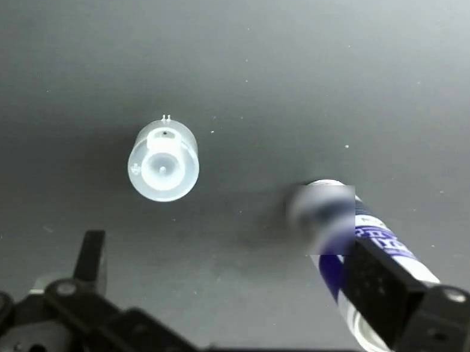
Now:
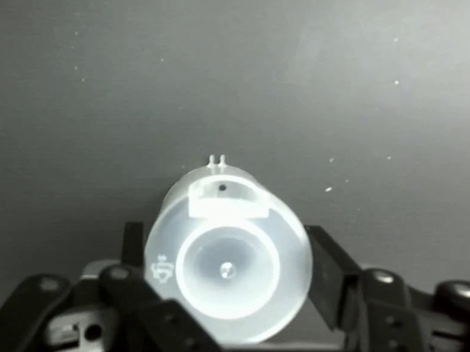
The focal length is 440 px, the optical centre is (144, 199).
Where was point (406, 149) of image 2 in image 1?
[252, 112]
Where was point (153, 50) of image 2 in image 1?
[129, 57]
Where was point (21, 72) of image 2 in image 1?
[62, 65]
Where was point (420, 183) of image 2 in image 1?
[258, 129]
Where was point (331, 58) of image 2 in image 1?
[217, 65]
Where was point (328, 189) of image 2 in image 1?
[214, 130]
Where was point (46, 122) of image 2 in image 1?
[74, 91]
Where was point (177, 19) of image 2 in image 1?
[141, 42]
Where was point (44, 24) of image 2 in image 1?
[73, 41]
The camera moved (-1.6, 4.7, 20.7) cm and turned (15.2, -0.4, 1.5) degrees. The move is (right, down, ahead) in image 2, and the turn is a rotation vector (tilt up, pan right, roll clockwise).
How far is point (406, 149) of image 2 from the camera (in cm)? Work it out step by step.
Match in image 1: (252, 112)
Lens distortion: small
With the camera's turn undone = (252, 112) rotated by (-15.2, 0.4, -1.5) degrees = (253, 227)
Parallax in x = 253 - 406 = -153 px
Pixels from centre = 253 - 144 = 109 px
Depth = (focal length * move right - pixels from centre * move ahead) / parallax = (440 * (-1.6) - 109 * 20.7) / (-153) = (-704 - 2256.3) / (-153) = -2960.3 / (-153) = 19.3 cm
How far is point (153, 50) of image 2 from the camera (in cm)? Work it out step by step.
Match in image 1: (129, 57)
Lens distortion: small
With the camera's turn undone = (129, 57) rotated by (-15.2, 0.4, -1.5) degrees = (131, 179)
Parallax in y = 179 - 50 = 129 px
Pixels from centre = 179 - 199 = -20 px
Depth = (focal length * move down - pixels from centre * move ahead) / parallax = (440 * 4.7 - (-20) * 20.7) / 129 = (2068 - (-414)) / 129 = 2482 / 129 = 19.2 cm
